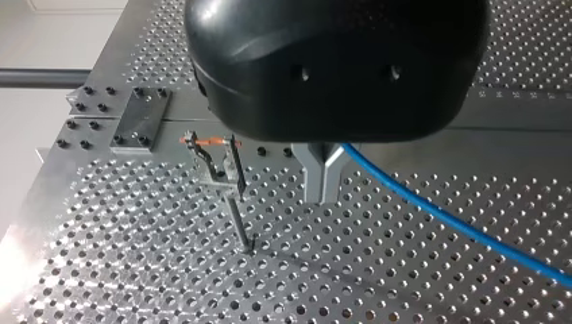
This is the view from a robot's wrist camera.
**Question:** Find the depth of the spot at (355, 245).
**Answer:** 15.7in

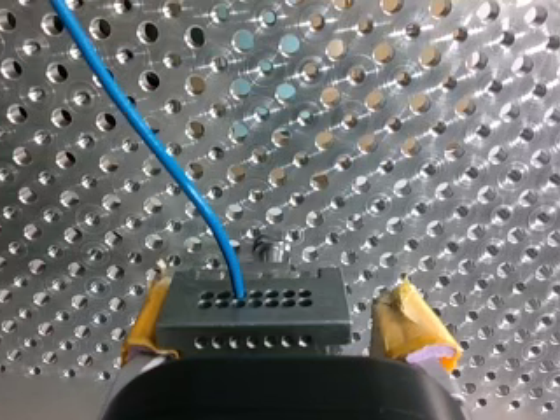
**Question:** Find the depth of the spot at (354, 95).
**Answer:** 9.3in

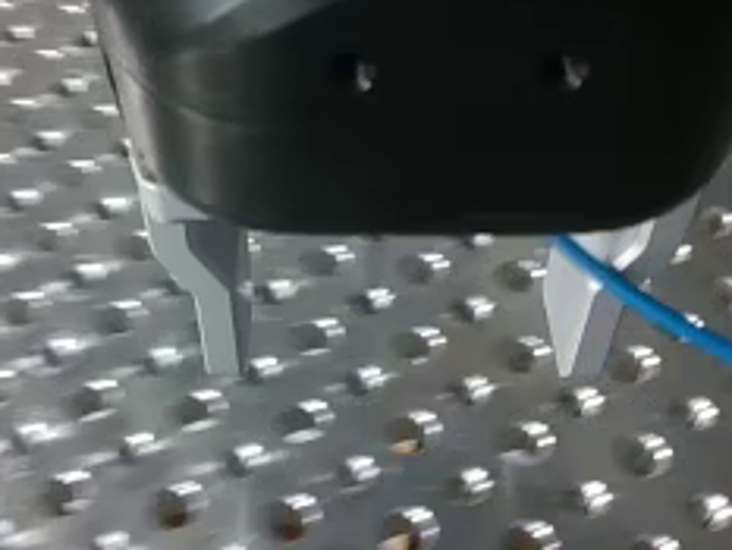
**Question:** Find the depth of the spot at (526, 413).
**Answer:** 6.9in

